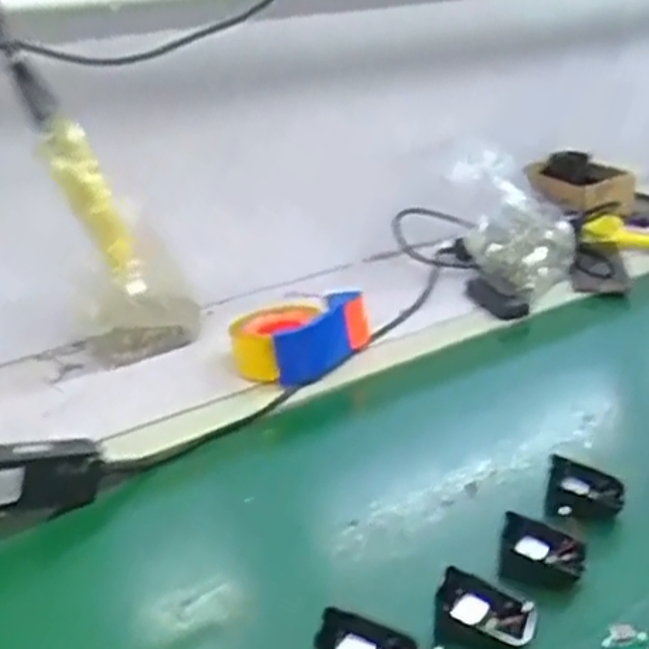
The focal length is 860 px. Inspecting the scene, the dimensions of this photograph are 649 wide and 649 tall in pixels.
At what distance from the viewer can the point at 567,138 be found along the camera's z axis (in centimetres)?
179.8

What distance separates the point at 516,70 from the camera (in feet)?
5.009

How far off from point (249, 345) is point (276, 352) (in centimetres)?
2.9

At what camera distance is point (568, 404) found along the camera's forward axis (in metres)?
1.170

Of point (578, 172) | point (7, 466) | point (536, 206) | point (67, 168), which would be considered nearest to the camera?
point (67, 168)

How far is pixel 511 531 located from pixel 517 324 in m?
0.412

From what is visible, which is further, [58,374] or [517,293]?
[517,293]

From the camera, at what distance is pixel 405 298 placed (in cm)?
128.1

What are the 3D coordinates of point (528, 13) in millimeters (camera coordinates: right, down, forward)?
(322, -489, 1356)

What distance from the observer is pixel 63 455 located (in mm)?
739

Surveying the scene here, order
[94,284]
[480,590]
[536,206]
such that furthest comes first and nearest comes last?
1. [536,206]
2. [94,284]
3. [480,590]

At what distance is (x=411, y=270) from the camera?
4.010 ft

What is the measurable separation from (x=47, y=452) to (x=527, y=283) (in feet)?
2.135

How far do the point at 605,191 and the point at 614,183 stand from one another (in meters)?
0.020

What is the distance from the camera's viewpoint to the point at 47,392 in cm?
98.3

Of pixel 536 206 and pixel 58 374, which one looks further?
pixel 536 206

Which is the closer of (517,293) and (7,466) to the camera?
(7,466)

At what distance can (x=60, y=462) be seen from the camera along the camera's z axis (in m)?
0.736

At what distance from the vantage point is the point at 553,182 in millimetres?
1307

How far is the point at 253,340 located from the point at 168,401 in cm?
15.4

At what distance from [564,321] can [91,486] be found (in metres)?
0.610

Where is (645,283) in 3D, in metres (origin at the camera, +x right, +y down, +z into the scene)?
(0.428, -0.055, 1.132)

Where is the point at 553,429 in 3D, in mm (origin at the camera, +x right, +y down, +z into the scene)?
(320, 147, 1188)
